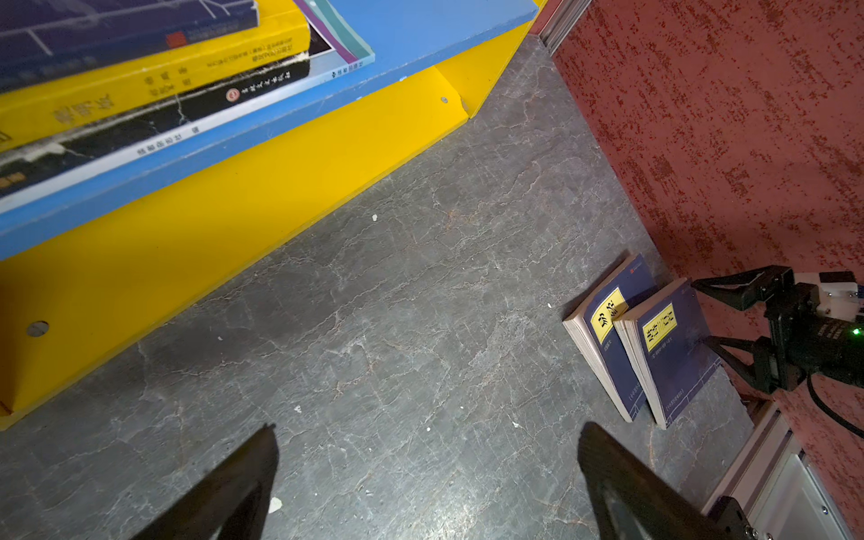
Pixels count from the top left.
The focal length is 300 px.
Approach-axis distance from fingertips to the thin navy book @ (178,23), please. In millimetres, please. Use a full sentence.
The gripper's remaining advance to be level with the thin navy book @ (178,23) is 72 mm.
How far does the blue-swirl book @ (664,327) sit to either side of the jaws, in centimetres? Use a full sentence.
Seen from the wrist camera, the blue-swirl book @ (664,327) is offset from the fingertips by 31.5 cm to the right.
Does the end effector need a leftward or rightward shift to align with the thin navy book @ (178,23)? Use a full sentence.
Compared with the jaws, the thin navy book @ (178,23) is off to the left.
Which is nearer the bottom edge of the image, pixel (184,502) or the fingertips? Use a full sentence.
Pixel (184,502) is closer to the bottom edge than the fingertips.
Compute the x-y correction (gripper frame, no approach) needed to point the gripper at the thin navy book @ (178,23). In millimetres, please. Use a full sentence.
To line the gripper up with the thin navy book @ (178,23) in its own frame, it should move 87 mm to the left and 112 mm up.
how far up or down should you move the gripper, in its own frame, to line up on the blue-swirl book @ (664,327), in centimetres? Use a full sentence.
For the arm to point straight at the blue-swirl book @ (664,327), its up/down shift in the gripper frame is 15.6 cm down.
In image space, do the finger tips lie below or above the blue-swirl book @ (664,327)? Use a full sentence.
In the image, the finger tips are below the blue-swirl book @ (664,327).
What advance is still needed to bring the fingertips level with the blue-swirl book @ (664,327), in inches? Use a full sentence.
Along the tool axis, the blue-swirl book @ (664,327) sits beyond the tool tip by 10.2 in.
